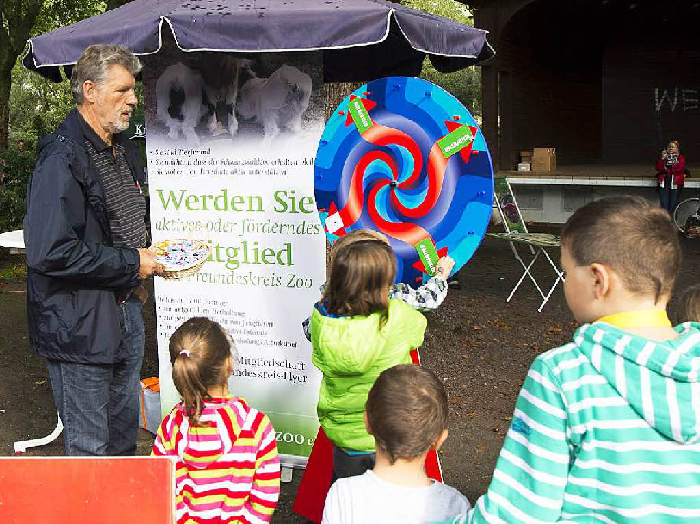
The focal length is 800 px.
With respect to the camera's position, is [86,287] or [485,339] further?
[485,339]

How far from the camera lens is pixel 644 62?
20.8m

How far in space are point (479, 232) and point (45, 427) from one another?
3.19 m

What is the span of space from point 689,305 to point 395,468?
3.71 feet

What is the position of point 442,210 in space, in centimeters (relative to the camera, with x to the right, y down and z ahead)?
(38, -21, 330)

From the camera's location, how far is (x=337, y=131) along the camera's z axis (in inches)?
138

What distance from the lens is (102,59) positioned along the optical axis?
2.96 metres

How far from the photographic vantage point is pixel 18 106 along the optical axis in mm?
35219

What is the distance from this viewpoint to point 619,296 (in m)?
1.59

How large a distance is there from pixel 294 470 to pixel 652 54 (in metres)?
19.3

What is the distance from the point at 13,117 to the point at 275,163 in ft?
114

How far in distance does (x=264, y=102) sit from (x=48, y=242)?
1513 millimetres

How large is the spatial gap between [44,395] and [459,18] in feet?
138

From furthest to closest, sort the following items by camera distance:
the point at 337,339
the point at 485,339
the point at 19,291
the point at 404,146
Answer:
the point at 19,291
the point at 485,339
the point at 404,146
the point at 337,339

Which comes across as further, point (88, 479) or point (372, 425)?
point (372, 425)

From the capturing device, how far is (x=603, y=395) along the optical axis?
1514 mm

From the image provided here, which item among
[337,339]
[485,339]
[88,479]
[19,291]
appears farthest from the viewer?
[19,291]

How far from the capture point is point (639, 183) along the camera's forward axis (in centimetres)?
1420

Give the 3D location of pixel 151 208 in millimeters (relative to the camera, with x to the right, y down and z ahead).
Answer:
(-1059, -288, 4273)

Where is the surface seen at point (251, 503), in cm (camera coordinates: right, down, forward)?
(-30, 73, 242)

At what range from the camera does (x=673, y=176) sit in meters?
13.3

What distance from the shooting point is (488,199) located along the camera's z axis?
3.18 metres

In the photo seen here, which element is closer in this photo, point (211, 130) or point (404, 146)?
point (404, 146)
